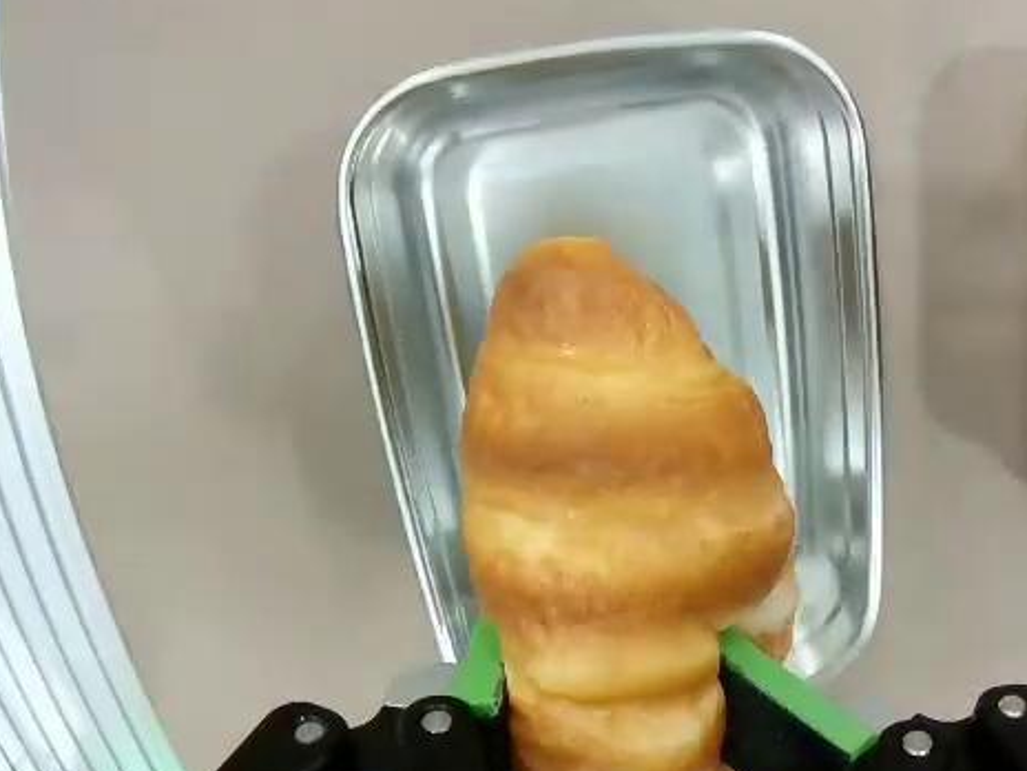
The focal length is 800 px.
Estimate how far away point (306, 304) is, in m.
0.238
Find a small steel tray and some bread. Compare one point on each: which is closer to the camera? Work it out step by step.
Small steel tray: pixel (707, 153), depth ≈ 23.0 cm
Bread: pixel (627, 510), depth ≈ 10.7 cm
Comparison: 10.7 < 23.0
Closer to the camera: bread
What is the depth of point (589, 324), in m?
0.109
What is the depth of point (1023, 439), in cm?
27.4
